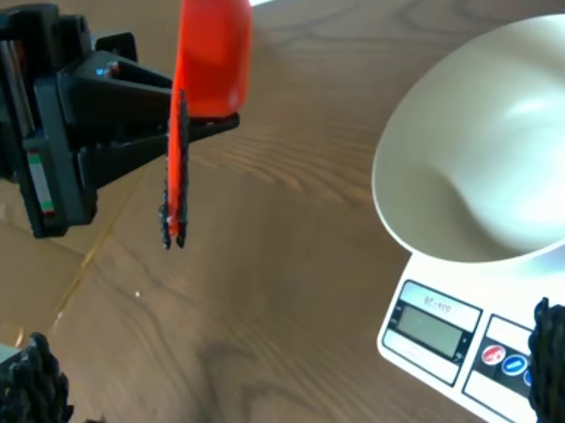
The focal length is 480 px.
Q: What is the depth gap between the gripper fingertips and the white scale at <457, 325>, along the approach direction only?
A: 18.7 centimetres.
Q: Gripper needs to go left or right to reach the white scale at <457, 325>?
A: Right.
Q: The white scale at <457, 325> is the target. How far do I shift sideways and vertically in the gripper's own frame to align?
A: 12.0 centimetres right, 14.2 centimetres down.
